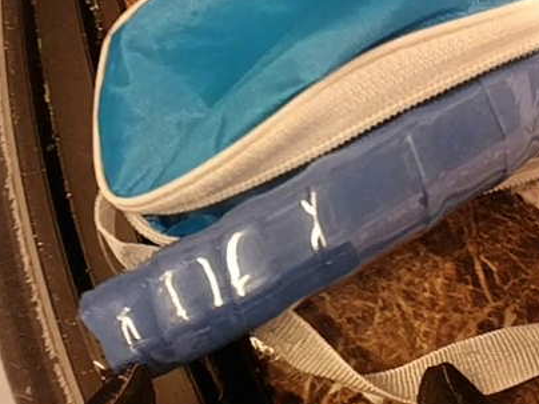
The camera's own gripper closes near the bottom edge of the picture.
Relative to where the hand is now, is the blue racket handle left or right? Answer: right
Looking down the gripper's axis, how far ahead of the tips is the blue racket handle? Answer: 0.7 inches
